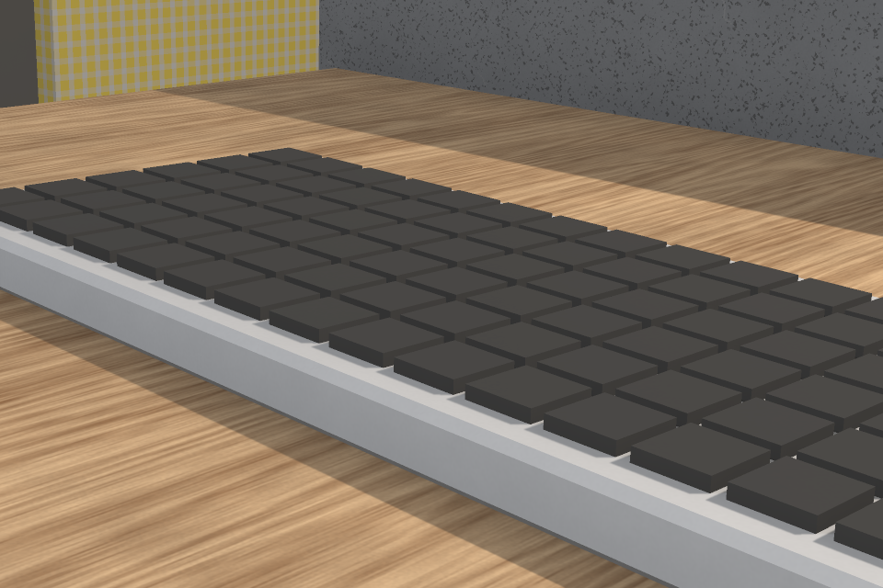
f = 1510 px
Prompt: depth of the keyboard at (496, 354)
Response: ~29.2 centimeters.

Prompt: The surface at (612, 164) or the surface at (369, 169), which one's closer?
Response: The surface at (369, 169).

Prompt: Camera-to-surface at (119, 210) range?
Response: ~38.9 centimeters.

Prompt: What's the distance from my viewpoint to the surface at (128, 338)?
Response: ~33.4 centimeters.

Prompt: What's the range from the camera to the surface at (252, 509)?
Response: ~25.8 centimeters.

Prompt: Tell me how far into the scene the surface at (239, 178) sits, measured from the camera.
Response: ~43.0 centimeters.

